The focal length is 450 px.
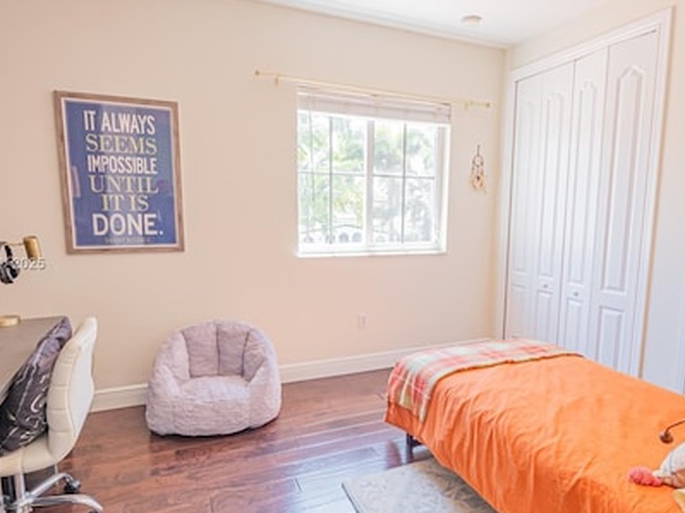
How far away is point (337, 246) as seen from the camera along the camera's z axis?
372 centimetres

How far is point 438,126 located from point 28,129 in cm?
289

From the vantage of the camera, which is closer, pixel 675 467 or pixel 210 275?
pixel 675 467

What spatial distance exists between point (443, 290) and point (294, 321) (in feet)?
4.60

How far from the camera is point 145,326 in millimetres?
3204

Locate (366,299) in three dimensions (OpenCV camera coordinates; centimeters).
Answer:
(22, 37, 379)

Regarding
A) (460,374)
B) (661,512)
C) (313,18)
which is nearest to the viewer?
(661,512)

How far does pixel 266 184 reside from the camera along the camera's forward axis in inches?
133

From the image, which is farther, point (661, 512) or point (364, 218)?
point (364, 218)

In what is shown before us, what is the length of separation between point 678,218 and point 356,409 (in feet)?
7.82

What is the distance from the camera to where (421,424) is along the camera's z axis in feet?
7.56

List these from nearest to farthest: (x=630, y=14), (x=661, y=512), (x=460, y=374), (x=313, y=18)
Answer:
(x=661, y=512)
(x=460, y=374)
(x=630, y=14)
(x=313, y=18)

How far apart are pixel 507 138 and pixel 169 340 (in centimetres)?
319

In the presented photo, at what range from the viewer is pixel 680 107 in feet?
8.50

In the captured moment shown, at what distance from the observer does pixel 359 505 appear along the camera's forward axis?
2090 mm

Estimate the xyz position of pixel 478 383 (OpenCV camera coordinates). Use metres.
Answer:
(0.67, 0.62, 2.15)

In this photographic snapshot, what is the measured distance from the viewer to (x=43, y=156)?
2.93 meters

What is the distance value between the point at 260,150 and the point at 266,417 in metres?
1.86

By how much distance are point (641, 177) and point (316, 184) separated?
7.49 feet

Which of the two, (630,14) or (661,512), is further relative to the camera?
(630,14)

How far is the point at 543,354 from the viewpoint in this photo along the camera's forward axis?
8.31ft

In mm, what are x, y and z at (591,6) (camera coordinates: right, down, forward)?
(1749, -1750, 3071)

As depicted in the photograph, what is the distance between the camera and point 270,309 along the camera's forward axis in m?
3.50
